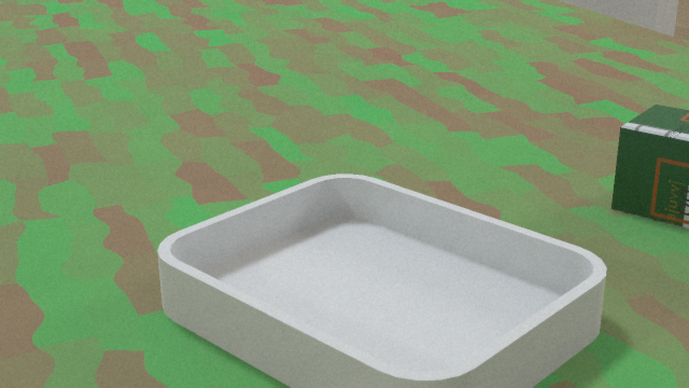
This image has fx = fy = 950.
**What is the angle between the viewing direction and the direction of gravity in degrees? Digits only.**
67

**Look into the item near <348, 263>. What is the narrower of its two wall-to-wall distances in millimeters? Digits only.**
86

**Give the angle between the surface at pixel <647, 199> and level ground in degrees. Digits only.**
90

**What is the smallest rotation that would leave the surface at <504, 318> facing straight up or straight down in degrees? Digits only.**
0

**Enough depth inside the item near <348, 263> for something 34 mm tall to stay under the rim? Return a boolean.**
False

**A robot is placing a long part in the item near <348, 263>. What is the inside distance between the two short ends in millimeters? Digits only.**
109

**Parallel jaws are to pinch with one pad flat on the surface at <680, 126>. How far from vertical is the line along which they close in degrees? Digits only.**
0

